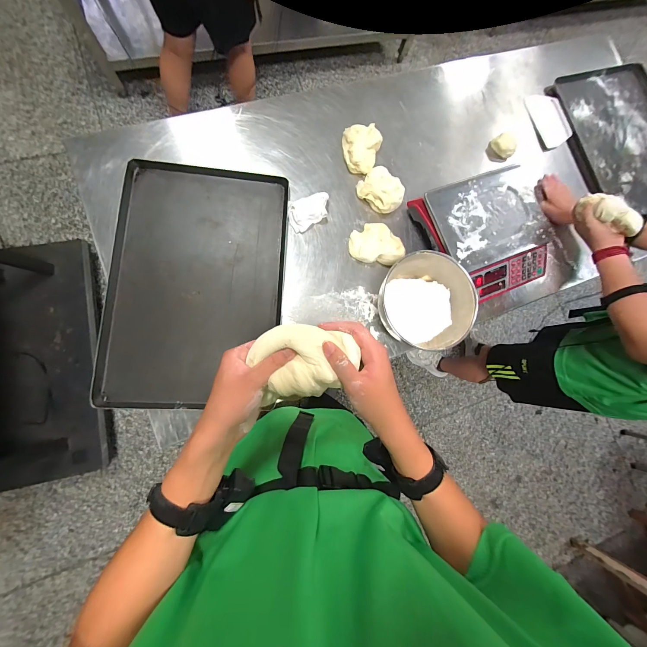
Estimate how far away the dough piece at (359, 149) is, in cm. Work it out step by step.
Opposite edges: (362, 124), (362, 175)
True size ≈ 14.2 cm
Apparent size = 175 − 124 = 51 px
Focal length ≈ 280 px
Distance = focal length × true size ÷ apparent size = 280 × 14.2 ÷ 51 = 78.0 cm
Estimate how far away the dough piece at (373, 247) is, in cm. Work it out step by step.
Opposite edges: (348, 248), (405, 248)
True size ≈ 15.4 cm
Apparent size = 405 − 348 = 57 px
Distance = focal length × true size ÷ apparent size = 280 × 15.4 ÷ 57 = 75.6 cm
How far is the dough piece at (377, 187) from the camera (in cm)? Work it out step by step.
Opposite edges: (364, 176), (400, 206)
True size ≈ 12.6 cm
Apparent size = √((400 − 364)² + (206 − 176)²) = 47 px
Distance = focal length × true size ÷ apparent size = 280 × 12.6 ÷ 47 = 75.1 cm
